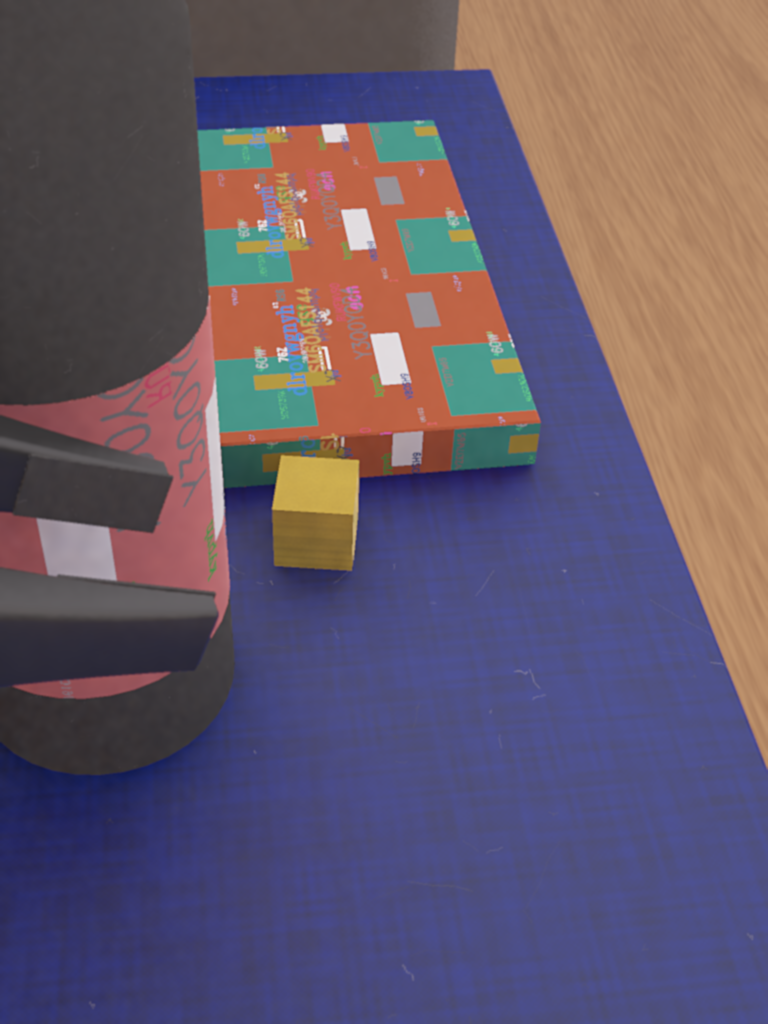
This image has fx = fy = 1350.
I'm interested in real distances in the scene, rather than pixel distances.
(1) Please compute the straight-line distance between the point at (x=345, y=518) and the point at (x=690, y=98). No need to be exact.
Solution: 1898 millimeters.
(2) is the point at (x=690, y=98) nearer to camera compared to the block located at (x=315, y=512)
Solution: No.
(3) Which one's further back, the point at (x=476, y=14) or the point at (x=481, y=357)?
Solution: The point at (x=476, y=14).
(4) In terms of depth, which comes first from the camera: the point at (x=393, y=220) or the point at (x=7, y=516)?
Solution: The point at (x=7, y=516).
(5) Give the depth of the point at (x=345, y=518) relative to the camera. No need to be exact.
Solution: 490 millimeters.
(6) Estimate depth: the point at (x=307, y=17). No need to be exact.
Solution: 942 millimeters.
